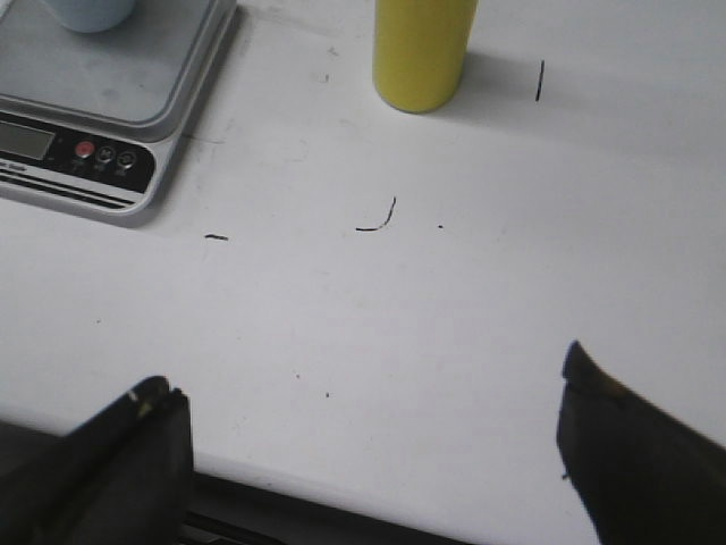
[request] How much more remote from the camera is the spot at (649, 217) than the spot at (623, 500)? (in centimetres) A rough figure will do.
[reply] 29 centimetres
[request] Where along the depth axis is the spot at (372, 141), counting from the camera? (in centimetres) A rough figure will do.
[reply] 40 centimetres
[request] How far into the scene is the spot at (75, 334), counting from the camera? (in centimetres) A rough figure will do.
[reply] 34 centimetres
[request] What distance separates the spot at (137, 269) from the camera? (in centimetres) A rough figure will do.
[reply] 36 centimetres
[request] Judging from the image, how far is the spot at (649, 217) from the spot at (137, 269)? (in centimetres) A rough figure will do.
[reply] 34 centimetres
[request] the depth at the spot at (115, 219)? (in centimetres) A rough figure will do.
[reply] 37 centimetres
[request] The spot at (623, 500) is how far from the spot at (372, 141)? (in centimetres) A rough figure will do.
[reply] 33 centimetres
